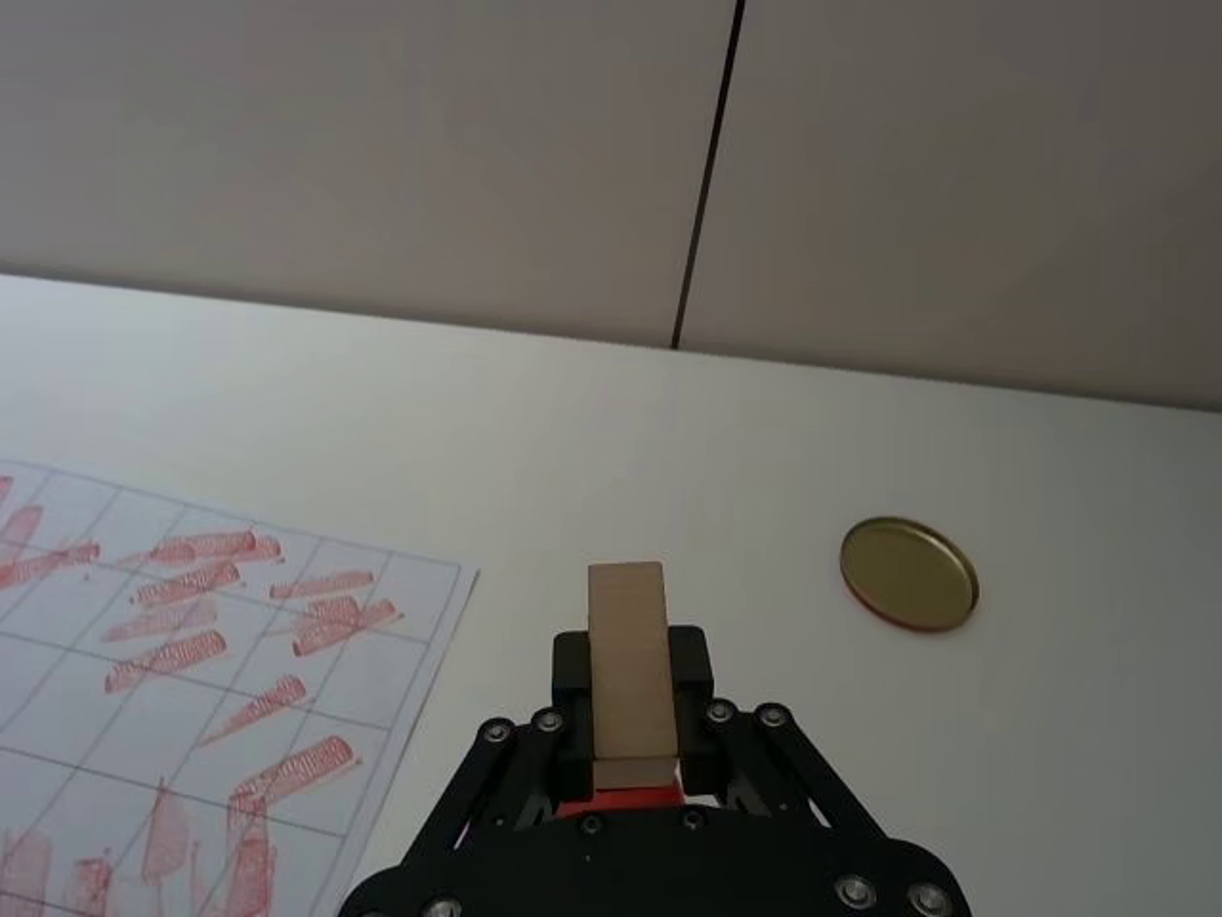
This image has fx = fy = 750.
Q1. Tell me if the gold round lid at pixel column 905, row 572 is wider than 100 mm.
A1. nope

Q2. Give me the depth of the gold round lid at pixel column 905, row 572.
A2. Depth: 36.7 cm.

